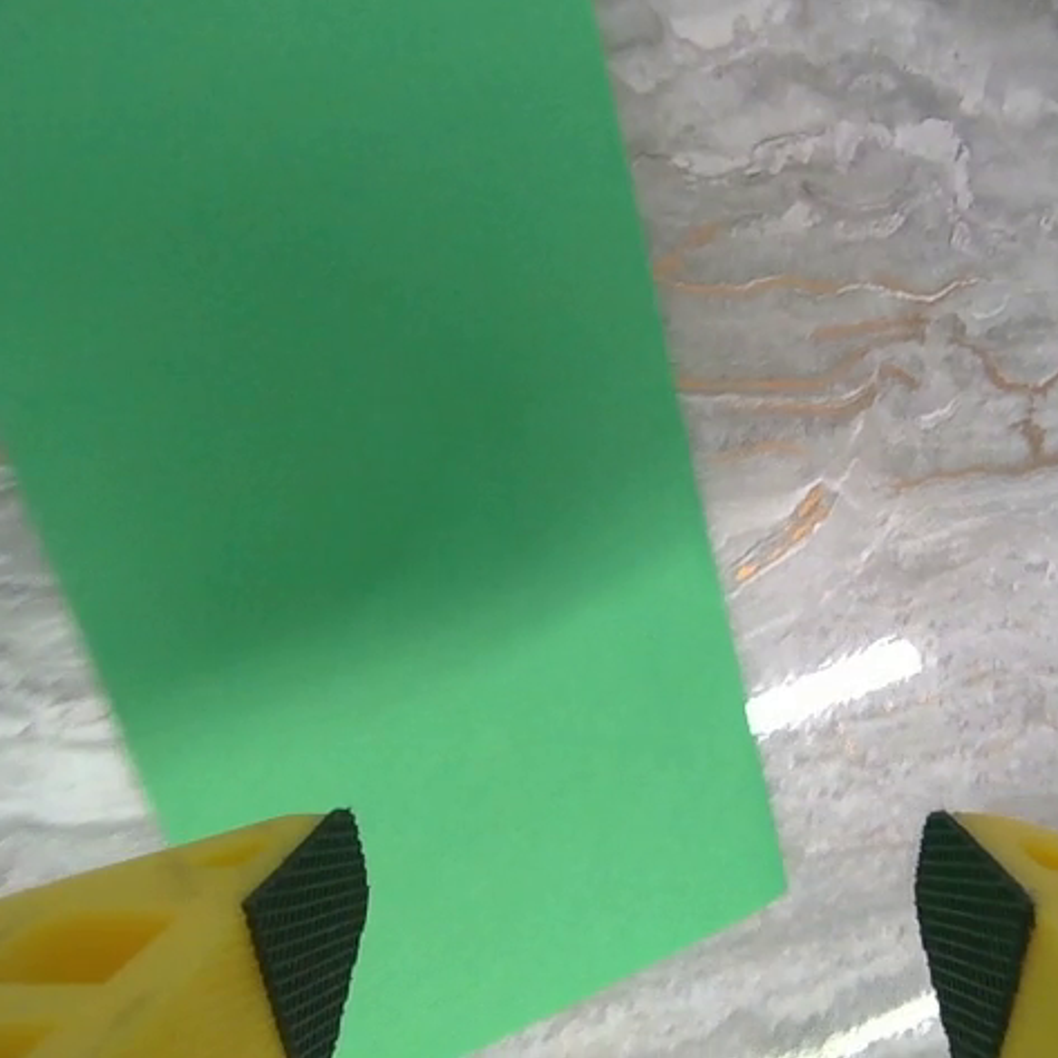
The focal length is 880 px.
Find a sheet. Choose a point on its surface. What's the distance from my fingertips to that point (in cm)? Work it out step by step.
Where the fingertips would meet: pixel (640, 861), depth ≈ 9.3 cm
Sheet: pixel (350, 486), depth ≈ 14.7 cm
Ahead = object depth - fingertip depth = 14.7 - 9.3 = 5.4 cm
Right of the fingertips ≈ -4.8 cm
Down from the fingertips ≈ -4.3 cm
Total distance = √(ahead² + right² + down²) = √(5.4² + (-4.8)² + (-4.3)²) = 8.4 cm
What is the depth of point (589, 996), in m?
0.17
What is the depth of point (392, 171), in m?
0.14
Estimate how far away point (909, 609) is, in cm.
17.1
